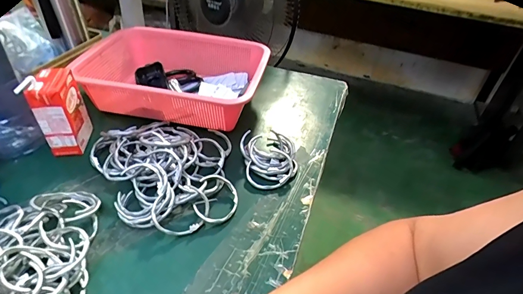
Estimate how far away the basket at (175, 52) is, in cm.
59.6
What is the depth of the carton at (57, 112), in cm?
47.3
